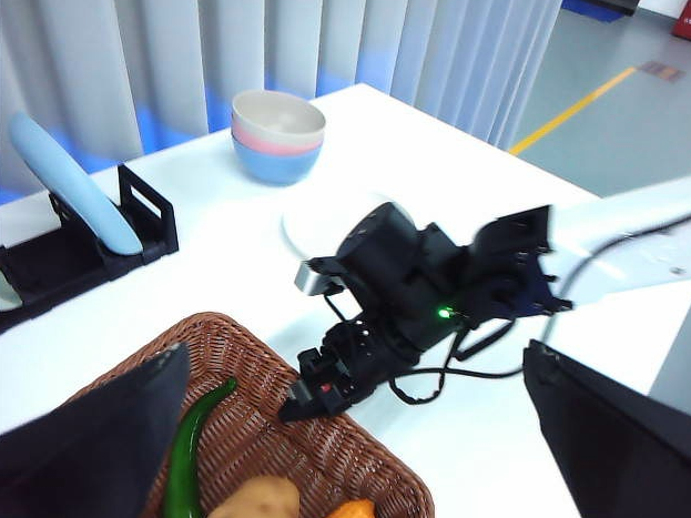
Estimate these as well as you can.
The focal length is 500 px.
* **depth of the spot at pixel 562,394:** 4 in.
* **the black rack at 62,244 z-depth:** 26 in.
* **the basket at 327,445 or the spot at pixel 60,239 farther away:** The spot at pixel 60,239.
